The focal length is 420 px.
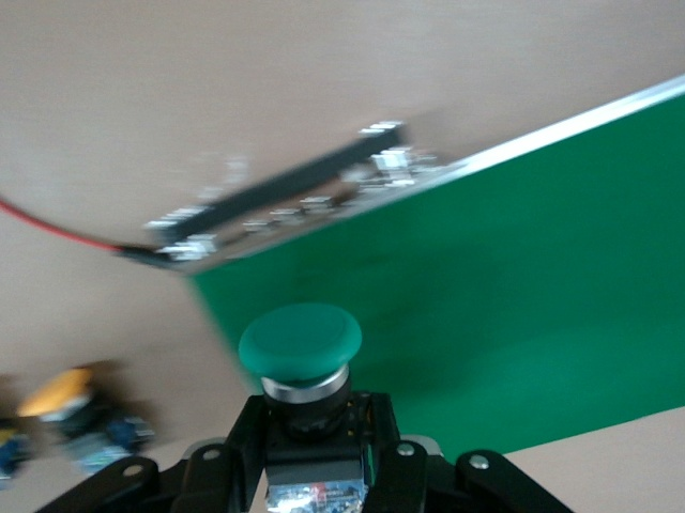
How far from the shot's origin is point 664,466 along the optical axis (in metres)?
0.304

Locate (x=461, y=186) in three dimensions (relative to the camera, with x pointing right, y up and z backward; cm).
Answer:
(4.7, 3.0, -16.7)

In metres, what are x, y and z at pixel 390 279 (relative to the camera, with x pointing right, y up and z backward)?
(0.020, -0.008, -0.184)

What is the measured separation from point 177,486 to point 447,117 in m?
0.207

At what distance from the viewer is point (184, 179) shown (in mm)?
243

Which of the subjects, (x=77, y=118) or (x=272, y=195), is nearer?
(x=272, y=195)

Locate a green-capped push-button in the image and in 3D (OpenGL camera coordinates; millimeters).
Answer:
[299,348], at (-14, -26, -125)

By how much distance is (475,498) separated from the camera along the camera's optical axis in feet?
0.329

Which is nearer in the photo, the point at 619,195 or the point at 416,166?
the point at 619,195

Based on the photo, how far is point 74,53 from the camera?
8.72 inches

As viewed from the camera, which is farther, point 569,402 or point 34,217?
point 34,217

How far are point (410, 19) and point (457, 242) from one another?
121mm

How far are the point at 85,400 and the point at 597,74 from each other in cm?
37.1

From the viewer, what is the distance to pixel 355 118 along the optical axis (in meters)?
0.227

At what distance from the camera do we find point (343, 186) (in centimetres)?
19.4

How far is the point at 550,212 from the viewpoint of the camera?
16.9 centimetres

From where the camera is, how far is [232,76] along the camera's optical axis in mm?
223

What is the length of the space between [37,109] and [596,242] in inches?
11.64
